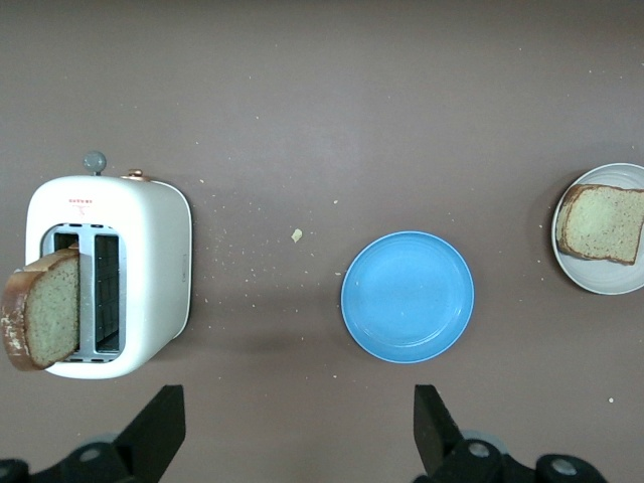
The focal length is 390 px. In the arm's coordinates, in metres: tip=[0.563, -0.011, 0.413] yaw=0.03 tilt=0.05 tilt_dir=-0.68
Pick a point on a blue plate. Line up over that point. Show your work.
Blue plate: pixel (408, 287)
Spot straight below the gripper: (308, 254)
Gap right in the picture ~ 0.149 m
Gap up in the picture ~ -0.054 m
Picture right, in the arm's axes = (cos(yaw), sin(yaw)) = (cos(0.03), sin(0.03)) = (1.000, 0.030)
Picture up, in the arm's axes = (-sin(yaw), cos(yaw)) = (-0.030, 1.000)
Move = gap right * picture right + gap up * picture up = 0.149 * (1.000, 0.030) + (-0.054) * (-0.030, 1.000) = (0.151, -0.050) m
Goal = tip + move = (0.563, -0.011) + (0.151, -0.050) = (0.714, -0.061) m
Distance to move = sqrt(0.151**2 + (-0.050)**2) = 0.159 m
Lined up already (within 0.02 m)? 0.159 >= 0.02, so no
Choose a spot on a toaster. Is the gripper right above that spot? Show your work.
Toaster: pixel (128, 221)
Spot straight below the gripper: (308, 254)
Gap right in the picture ~ -0.187 m
Gap up in the picture ~ 0.062 m
Picture right, in the arm's axes = (cos(yaw), sin(yaw)) = (cos(0.03), sin(0.03)) = (1.000, 0.030)
Picture up, in the arm's axes = (-sin(yaw), cos(yaw)) = (-0.030, 1.000)
Move = gap right * picture right + gap up * picture up = -0.187 * (1.000, 0.030) + 0.062 * (-0.030, 1.000) = (-0.189, 0.056) m
Goal = tip + move = (0.563, -0.011) + (-0.189, 0.056) = (0.374, 0.045) m
Distance to move = sqrt((-0.189)**2 + 0.056**2) = 0.197 m
Lined up (within 0.02 m)? 0.197 >= 0.02, so no
